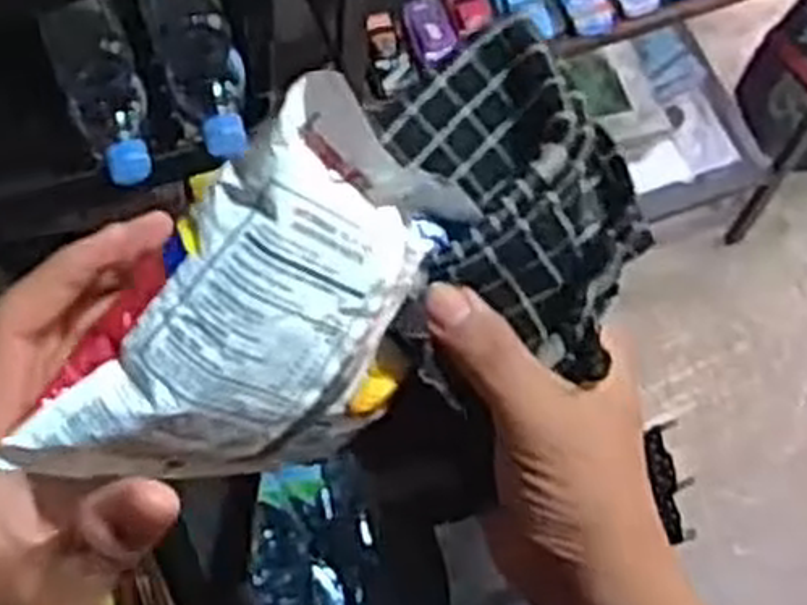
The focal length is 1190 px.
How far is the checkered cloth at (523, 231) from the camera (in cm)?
39.2
